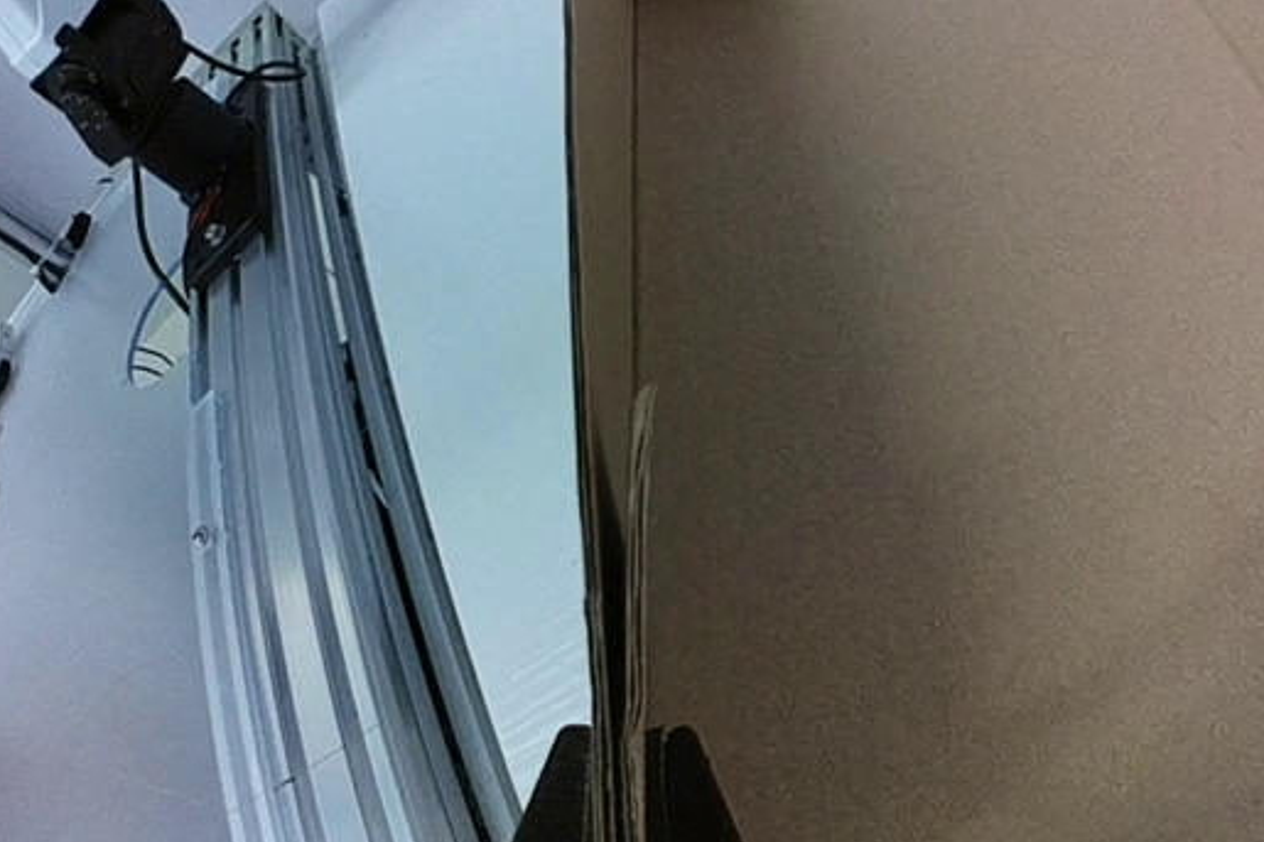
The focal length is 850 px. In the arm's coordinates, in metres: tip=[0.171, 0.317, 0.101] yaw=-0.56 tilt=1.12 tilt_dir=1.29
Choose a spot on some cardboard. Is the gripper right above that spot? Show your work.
Cardboard: at (1009, 239)
Spot straight below the gripper: (833, 776)
Error right in the picture ≈ 0.059 m
Error up in the picture ≈ 0.116 m
Picture right, in the arm's axes = (cos(yaw), sin(yaw)) = (cos(-0.56), sin(-0.56)) = (0.847, -0.531)
Picture up, in the arm's axes = (-sin(yaw), cos(yaw)) = (0.531, 0.847)
Move = error right * picture right + error up * picture up = 0.059 * (0.847, -0.531) + 0.116 * (0.531, 0.847) = (0.112, 0.067) m
Goal = tip + move = (0.171, 0.317) + (0.112, 0.067) = (0.283, 0.384) m
Distance to move = sqrt(0.112^2 + 0.067^2) = 0.131 m
Lined up (within 0.02 m)? 0.131 >= 0.02, so no
